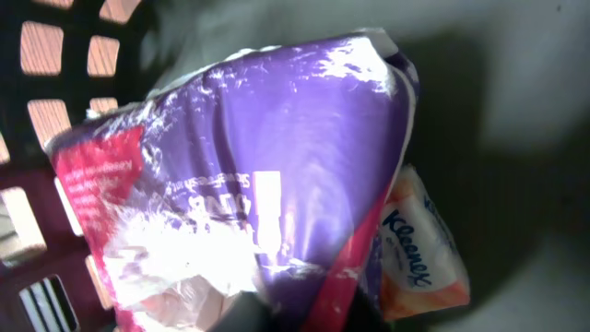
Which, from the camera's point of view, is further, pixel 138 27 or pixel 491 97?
pixel 138 27

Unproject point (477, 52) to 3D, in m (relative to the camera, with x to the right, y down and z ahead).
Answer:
(0.066, -0.042, 0.108)

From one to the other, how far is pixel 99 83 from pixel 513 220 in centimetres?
18.8

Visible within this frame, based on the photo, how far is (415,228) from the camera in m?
0.099

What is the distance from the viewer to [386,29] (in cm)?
11.5

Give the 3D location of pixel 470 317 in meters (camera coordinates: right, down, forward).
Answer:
(0.081, 0.070, 0.137)

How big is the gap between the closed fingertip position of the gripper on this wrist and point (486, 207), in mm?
84

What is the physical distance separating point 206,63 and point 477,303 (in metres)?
0.167

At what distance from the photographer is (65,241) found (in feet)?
0.385

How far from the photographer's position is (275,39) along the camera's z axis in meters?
0.129

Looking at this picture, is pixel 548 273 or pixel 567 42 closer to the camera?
pixel 567 42

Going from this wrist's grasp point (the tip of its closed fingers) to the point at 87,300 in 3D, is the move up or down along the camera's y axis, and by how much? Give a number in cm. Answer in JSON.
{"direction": "down", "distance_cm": 2.1}

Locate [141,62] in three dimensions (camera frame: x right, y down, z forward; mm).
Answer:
(-76, -51, 146)

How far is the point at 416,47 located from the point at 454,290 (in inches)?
3.50

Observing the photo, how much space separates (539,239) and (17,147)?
20.3 cm

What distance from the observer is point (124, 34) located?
13.5 centimetres

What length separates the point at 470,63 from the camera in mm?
110

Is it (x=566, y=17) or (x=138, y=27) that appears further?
(x=138, y=27)

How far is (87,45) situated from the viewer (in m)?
0.124

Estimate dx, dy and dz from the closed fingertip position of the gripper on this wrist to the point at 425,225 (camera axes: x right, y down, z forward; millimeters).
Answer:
(43, -14, 3)

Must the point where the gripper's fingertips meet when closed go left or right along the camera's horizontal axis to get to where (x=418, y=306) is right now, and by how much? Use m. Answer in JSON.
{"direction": "right", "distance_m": 0.045}

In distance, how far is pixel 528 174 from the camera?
0.114 metres

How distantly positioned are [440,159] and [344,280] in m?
0.079

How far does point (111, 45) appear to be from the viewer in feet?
0.437
